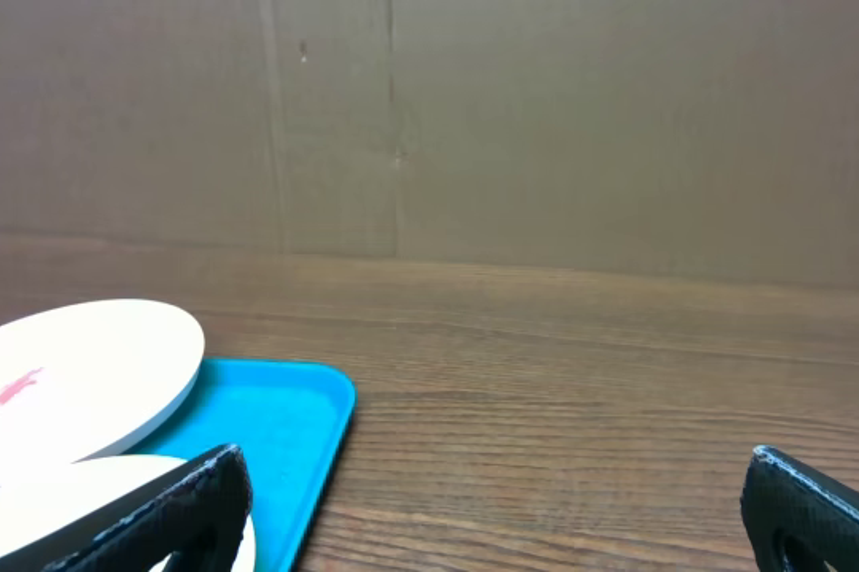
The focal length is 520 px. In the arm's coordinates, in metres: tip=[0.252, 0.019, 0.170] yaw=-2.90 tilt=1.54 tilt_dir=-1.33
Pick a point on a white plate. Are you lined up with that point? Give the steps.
White plate: pixel (96, 359)
Spot straight below the gripper: below the picture
Gap right in the picture ≈ -0.310 m
Gap up in the picture ≈ 0.261 m
Picture right, in the arm's axes = (cos(yaw), sin(yaw)) = (cos(-2.90), sin(-2.90)) = (-0.971, -0.239)
Picture up, in the arm's axes = (-sin(yaw), cos(yaw)) = (0.239, -0.971)
Move = gap right * picture right + gap up * picture up = -0.310 * (-0.971, -0.239) + 0.261 * (0.239, -0.971) = (0.363, -0.179) m
Target = tip + move = (0.252, 0.019) + (0.363, -0.179) = (0.615, -0.160) m
Length of the move = sqrt(0.363^2 + (-0.179)^2) = 0.405 m
Lined up (within 0.02 m)? 0.405 >= 0.02, so no
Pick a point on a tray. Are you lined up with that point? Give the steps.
Tray: pixel (269, 405)
Spot straight below the gripper: below the picture
Gap right in the picture ≈ -0.162 m
Gap up in the picture ≈ 0.229 m
Picture right, in the arm's axes = (cos(yaw), sin(yaw)) = (cos(-2.90), sin(-2.90)) = (-0.971, -0.239)
Picture up, in the arm's axes = (-sin(yaw), cos(yaw)) = (0.239, -0.971)
Move = gap right * picture right + gap up * picture up = -0.162 * (-0.971, -0.239) + 0.229 * (0.239, -0.971) = (0.212, -0.184) m
Target = tip + move = (0.252, 0.019) + (0.212, -0.184) = (0.464, -0.165) m
Length of the move = sqrt(0.212^2 + (-0.184)^2) = 0.281 m
Lined up (within 0.02 m)? 0.281 >= 0.02, so no
